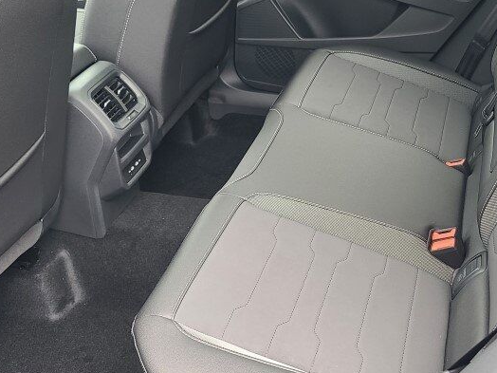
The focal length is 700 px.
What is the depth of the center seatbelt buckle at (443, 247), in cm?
121.0
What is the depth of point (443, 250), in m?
1.192
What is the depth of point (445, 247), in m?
1.192
